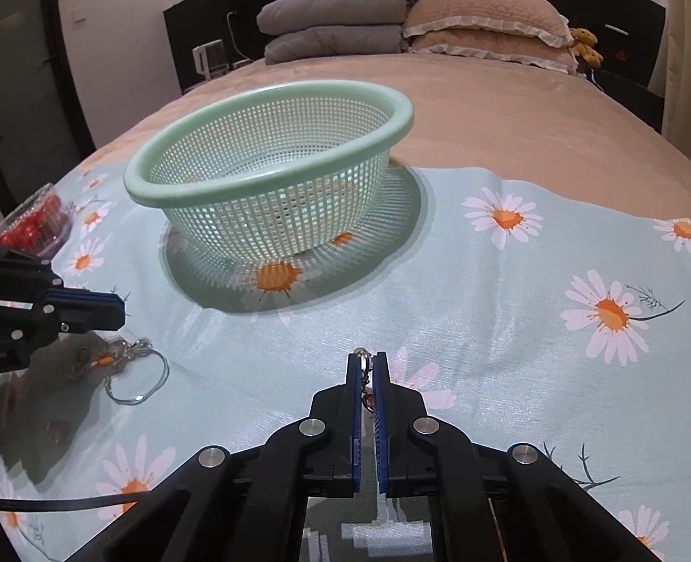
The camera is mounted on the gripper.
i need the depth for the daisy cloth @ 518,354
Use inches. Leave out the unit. 5.5
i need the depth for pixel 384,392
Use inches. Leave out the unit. 3.8
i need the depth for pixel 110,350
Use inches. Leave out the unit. 6.6
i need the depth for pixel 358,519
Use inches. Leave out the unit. 3.9
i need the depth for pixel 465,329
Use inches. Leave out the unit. 6.1
